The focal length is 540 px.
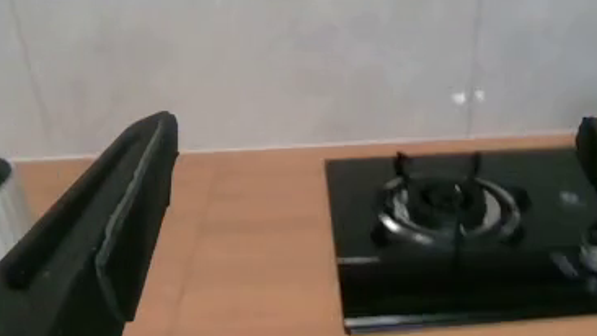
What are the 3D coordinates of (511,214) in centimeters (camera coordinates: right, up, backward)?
(31.1, -6.9, -76.0)

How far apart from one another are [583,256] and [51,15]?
2.943 feet

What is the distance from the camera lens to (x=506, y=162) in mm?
915

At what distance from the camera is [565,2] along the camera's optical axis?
0.913 m

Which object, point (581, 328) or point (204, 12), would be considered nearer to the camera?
point (581, 328)

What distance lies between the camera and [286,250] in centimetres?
72.8

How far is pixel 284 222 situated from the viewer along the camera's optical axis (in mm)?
792

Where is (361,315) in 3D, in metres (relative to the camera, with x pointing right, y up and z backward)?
(0.072, -0.167, -0.605)

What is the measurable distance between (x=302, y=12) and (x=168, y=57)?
0.248 metres

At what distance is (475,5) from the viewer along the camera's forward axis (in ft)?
2.994

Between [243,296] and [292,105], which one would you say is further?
[292,105]

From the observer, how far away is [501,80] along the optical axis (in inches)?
38.71

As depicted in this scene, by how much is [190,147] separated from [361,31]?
0.384 meters

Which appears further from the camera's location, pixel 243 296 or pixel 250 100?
pixel 250 100

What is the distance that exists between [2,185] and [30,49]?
51.7 cm

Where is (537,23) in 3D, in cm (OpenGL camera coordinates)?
(43.6, 26.3, -93.1)

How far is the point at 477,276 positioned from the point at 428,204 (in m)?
0.146

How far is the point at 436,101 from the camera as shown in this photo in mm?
1000

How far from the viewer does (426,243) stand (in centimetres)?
71.6

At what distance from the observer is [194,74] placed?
0.962 metres

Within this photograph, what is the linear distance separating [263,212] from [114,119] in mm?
362
